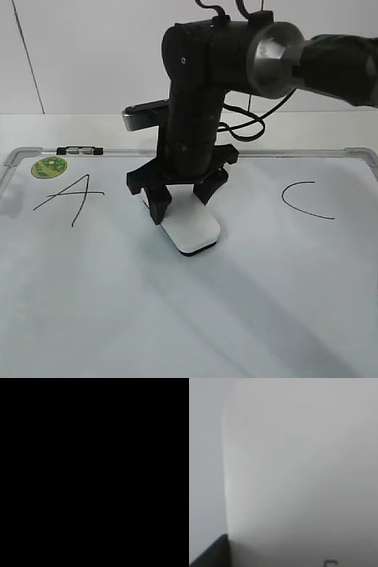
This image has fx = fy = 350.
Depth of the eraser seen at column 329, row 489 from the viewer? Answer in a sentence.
Its depth is about 9.9 cm.
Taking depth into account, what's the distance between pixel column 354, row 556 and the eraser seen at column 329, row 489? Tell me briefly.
Straight line: 2.2 cm.
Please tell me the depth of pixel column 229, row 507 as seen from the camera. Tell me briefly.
Maybe 10.6 cm.
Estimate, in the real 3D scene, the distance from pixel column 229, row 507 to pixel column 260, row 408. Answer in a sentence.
It comes to 3.0 cm.
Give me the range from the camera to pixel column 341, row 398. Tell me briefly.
Roughly 9.5 cm.
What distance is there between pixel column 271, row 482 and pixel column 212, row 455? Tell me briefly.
4.4 cm
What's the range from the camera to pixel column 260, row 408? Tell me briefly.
Roughly 9.9 cm.
